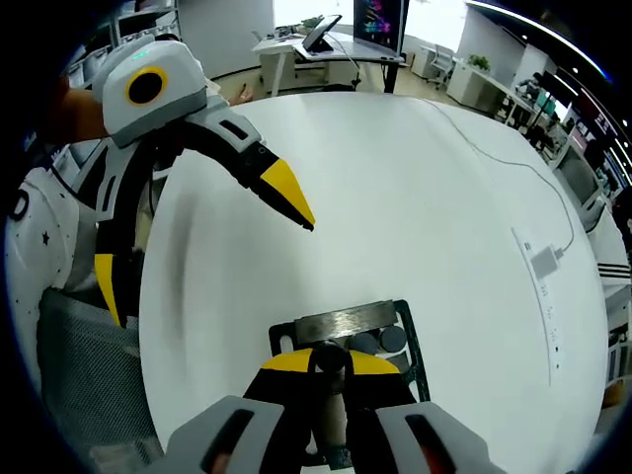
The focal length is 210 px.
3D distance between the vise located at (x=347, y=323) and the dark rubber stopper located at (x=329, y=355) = 39 mm
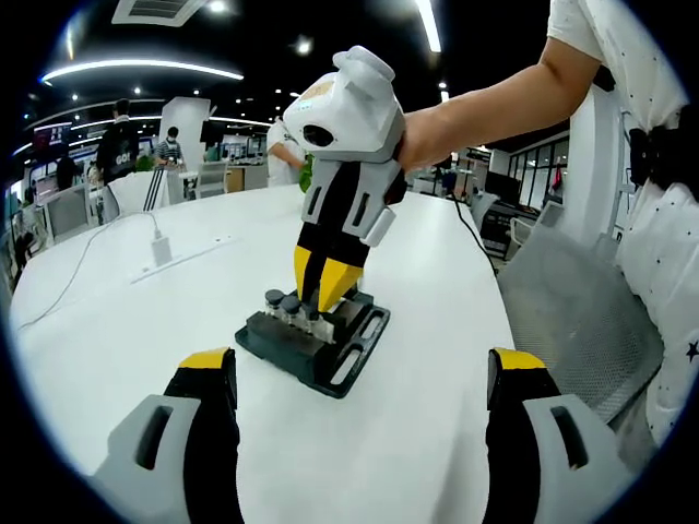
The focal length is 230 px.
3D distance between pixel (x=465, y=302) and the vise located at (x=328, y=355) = 266 mm
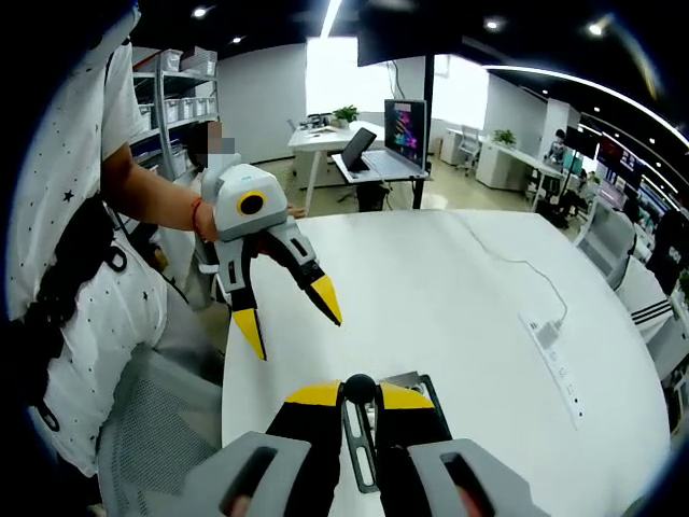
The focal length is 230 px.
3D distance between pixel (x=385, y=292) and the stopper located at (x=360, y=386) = 333 mm
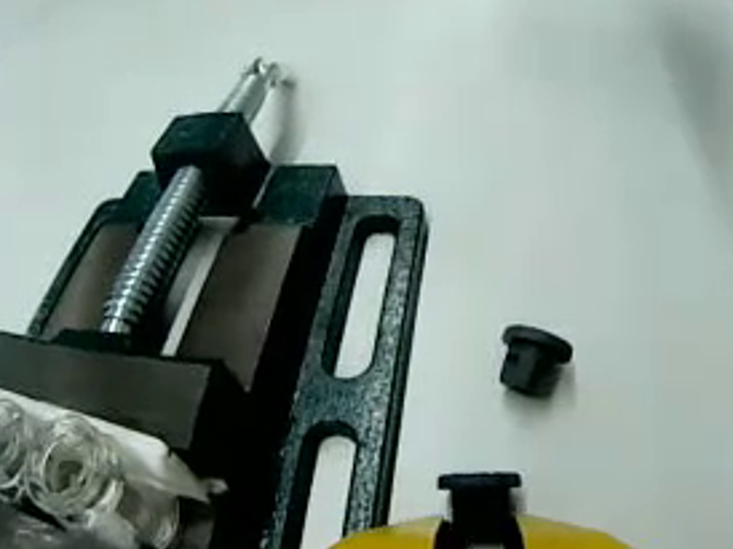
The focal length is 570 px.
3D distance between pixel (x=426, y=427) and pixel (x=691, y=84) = 209 mm
